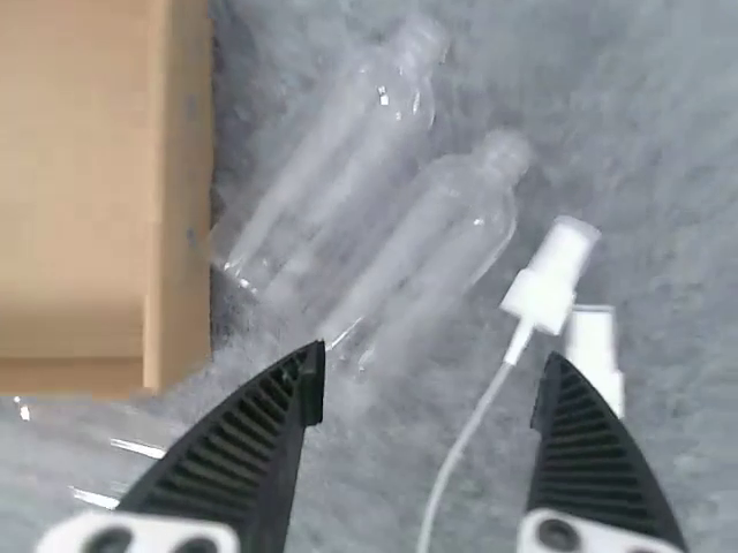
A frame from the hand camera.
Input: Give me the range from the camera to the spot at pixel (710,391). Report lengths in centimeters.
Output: 22
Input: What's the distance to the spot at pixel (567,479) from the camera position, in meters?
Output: 0.09
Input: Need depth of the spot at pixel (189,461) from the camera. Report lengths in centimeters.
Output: 9
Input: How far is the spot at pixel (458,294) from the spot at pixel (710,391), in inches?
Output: 4
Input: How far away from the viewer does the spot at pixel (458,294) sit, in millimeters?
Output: 215
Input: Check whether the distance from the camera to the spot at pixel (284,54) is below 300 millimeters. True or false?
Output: true
